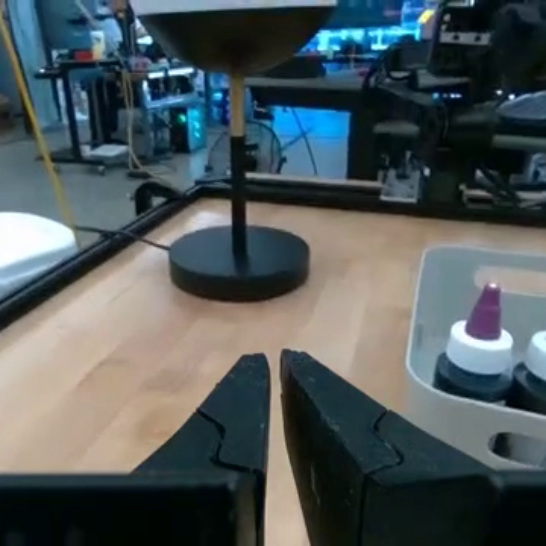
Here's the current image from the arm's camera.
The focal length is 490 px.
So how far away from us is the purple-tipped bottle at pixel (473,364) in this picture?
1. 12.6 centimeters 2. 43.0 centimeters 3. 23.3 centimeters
3.

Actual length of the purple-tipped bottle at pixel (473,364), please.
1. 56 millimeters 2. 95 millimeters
1.

